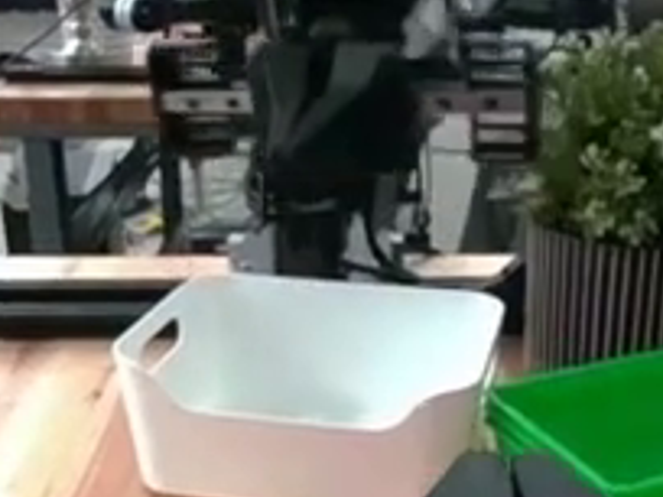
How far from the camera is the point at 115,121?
178.5 centimetres

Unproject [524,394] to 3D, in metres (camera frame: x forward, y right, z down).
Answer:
(0.536, 0.101, 0.076)

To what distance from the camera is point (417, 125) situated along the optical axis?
0.52 m

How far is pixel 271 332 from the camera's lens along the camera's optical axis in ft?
2.20

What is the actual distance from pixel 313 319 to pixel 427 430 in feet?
0.52

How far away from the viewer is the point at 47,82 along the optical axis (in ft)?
6.23

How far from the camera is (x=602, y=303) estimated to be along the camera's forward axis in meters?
0.62

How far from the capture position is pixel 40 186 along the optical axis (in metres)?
1.90

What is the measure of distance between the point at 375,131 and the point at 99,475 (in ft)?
0.83

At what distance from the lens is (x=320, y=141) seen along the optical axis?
0.54 m

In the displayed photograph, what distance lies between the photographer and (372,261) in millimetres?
789

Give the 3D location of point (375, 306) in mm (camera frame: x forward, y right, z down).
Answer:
(664, 29, 37)

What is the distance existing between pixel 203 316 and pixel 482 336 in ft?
0.57

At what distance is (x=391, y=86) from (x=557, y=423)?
19.6 cm

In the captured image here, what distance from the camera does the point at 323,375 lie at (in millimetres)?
673

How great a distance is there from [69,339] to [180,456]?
0.840 feet

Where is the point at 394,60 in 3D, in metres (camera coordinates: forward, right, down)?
(0.505, 0.031, -0.089)
